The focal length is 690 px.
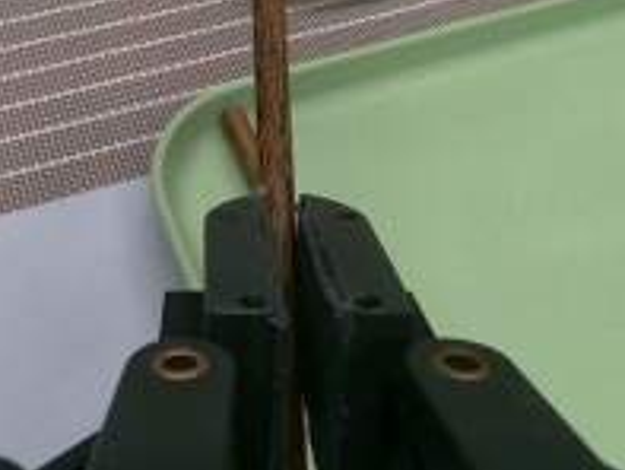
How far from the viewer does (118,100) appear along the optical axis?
200mm

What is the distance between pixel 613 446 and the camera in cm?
16.8

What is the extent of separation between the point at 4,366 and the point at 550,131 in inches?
6.59

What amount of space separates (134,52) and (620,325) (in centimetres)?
15.7

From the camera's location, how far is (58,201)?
7.01 inches

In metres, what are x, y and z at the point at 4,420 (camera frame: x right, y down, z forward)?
(-0.069, 0.042, 0.146)

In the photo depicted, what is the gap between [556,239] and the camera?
19.5 centimetres

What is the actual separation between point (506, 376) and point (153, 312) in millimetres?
110

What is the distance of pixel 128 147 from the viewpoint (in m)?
0.191

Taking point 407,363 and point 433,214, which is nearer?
point 407,363

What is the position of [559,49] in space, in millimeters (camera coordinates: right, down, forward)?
(80, -61, 238)

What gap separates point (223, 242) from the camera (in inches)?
3.63

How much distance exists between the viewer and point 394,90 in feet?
0.710

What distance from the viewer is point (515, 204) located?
0.199 m

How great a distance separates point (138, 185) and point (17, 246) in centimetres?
3.6

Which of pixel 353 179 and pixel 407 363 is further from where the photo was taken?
pixel 353 179

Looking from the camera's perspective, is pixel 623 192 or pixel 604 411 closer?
pixel 604 411

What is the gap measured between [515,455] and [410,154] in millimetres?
148

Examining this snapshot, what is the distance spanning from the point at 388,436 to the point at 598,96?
7.06 inches

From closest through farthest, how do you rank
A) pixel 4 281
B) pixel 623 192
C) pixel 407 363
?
pixel 407 363
pixel 4 281
pixel 623 192

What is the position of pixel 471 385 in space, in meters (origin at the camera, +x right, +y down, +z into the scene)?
(0.015, 0.015, 0.072)

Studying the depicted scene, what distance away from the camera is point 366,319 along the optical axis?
0.078m

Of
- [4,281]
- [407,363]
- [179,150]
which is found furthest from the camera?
[179,150]
